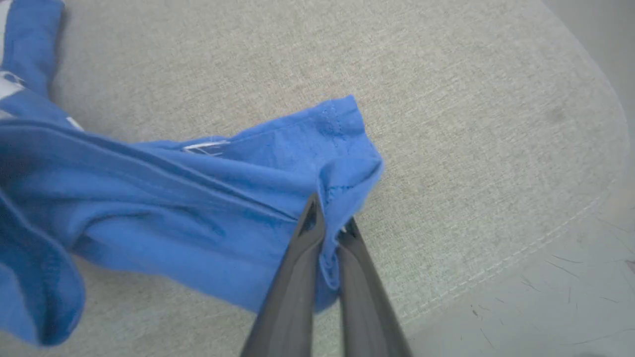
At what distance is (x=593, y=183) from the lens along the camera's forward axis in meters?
0.142

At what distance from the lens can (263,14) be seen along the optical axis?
0.585 feet

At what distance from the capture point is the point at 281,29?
175mm

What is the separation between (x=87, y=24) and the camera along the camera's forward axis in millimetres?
188

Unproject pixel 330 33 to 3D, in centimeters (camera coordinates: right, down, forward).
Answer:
(0.9, -10.1, 17.2)

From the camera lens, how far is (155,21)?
7.25 inches

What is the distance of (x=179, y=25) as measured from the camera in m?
0.181

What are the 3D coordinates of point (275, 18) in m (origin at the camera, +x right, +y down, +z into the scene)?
(-0.031, -0.116, 0.177)

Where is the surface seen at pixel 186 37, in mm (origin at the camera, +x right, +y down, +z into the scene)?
(-97, -103, 178)

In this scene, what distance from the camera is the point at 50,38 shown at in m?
0.177

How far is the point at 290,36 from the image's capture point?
17.3 centimetres

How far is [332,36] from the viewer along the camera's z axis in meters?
0.171
